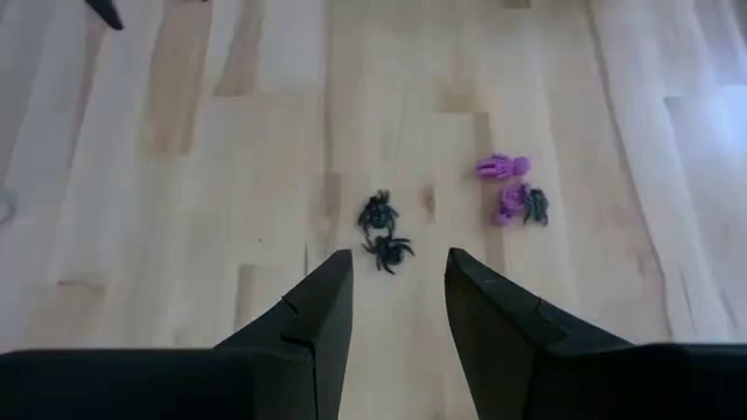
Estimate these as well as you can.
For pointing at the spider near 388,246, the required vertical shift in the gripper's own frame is down.
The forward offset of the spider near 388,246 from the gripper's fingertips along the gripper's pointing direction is 5 in.
